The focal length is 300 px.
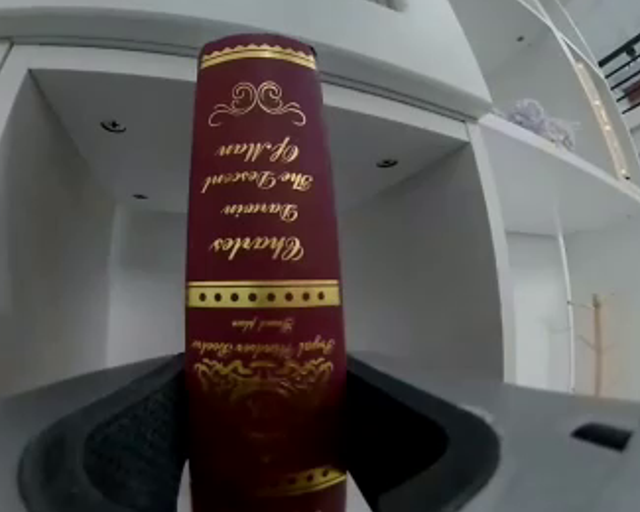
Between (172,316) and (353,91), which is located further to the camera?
(172,316)

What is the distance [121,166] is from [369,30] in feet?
0.628

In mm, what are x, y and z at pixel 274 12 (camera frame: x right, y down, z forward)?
(-17, -116, 114)

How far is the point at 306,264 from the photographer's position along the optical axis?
0.259 ft

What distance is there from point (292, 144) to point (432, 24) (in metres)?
0.176

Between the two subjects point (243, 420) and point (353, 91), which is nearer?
point (243, 420)

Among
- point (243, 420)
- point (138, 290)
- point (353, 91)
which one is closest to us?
point (243, 420)

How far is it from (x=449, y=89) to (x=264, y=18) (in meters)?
0.116

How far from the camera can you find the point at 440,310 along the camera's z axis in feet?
0.683

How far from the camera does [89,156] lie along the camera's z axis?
6.19 inches

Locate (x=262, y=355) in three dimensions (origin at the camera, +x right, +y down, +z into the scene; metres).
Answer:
(-0.014, 0.025, 0.073)

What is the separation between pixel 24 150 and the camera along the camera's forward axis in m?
0.088

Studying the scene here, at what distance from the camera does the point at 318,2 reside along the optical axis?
127mm

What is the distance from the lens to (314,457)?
0.076 m

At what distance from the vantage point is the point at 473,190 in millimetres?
185

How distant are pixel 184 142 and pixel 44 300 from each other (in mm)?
129

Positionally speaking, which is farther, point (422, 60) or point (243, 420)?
point (422, 60)

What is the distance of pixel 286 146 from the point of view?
0.267 feet

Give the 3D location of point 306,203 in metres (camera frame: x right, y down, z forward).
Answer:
(-0.004, -0.014, 0.082)

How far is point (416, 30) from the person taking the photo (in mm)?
158

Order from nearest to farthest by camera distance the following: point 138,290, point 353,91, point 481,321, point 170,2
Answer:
point 170,2
point 353,91
point 481,321
point 138,290

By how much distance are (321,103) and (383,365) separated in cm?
8.5

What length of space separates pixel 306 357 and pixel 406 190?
0.633 ft
